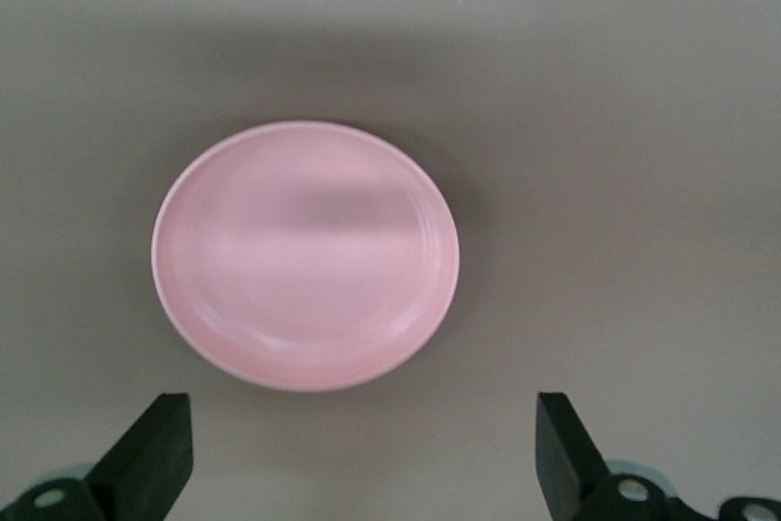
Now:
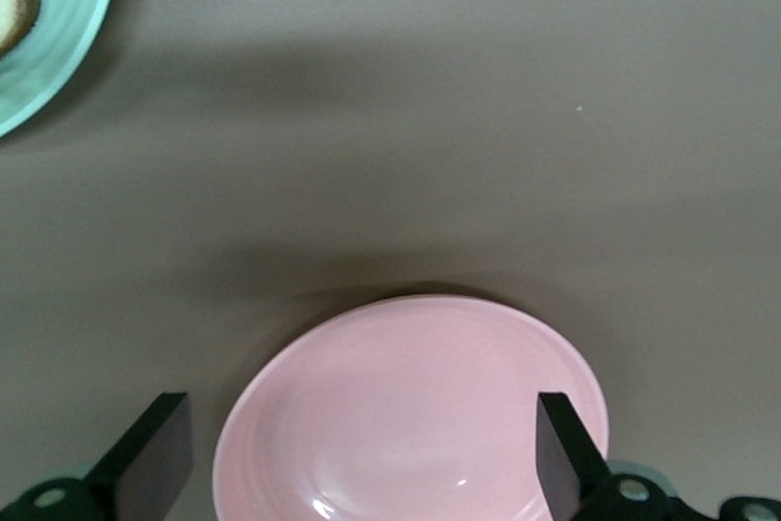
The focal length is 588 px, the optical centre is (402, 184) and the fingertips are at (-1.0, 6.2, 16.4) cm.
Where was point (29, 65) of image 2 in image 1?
out of view
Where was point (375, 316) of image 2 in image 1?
[290, 132]
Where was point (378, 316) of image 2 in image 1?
[293, 133]
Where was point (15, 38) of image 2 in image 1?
out of view
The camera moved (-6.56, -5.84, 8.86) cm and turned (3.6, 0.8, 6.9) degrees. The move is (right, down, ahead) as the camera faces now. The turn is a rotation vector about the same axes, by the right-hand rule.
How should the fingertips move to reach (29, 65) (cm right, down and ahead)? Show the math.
Match in image 1: out of view, so can't triangulate
Estimated depth ≈ 22.0 cm
Right of the camera ≈ -14.1 cm
Down from the camera ≈ -4.5 cm
From the fingertips = (right, down, depth) - fingertips = (-14.1, -4.5, 22.0) - (-1.0, 6.2, 16.4) = (-13.1, -10.7, 5.6) cm
Would closing now pinch that exact spot? no
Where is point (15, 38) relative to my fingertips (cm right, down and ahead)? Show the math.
Match in image 1: out of view, so can't triangulate
Estimated depth ≈ 21.4 cm
Right of the camera = (x - centre x) * depth / focal length = (15 - 402) * 21.4 / 588 = -14.1 cm
Down from the camera = (y - centre y) * depth / focal length = (38 - 184) * 21.4 / 588 = -5.3 cm
From the fingertips = (right, down, depth) - fingertips = (-14.1, -5.3, 21.4) - (-1.0, 6.2, 16.4) = (-13.1, -11.5, 5.0) cm
Would closing now pinch that exact spot? no
